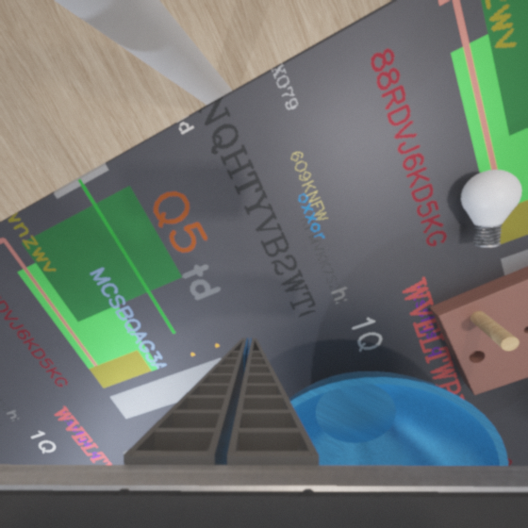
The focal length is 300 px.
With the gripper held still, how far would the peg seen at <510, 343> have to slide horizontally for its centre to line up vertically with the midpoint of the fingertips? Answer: 15.1 centimeters
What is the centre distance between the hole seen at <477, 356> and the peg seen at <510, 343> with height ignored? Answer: 3.3 centimeters
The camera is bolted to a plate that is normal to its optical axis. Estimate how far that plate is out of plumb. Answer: 70°
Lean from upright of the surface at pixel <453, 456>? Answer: 39°
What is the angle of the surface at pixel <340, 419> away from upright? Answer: 90°
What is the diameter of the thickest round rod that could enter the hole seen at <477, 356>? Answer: 1.1 centimeters
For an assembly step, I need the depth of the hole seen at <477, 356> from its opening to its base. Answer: 0.9 centimeters
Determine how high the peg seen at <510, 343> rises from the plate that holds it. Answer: 3.2 centimeters
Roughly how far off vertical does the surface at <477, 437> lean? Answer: 33°
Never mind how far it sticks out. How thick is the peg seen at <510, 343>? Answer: 1.0 centimeters
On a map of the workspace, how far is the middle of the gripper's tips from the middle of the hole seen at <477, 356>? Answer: 16.2 centimeters
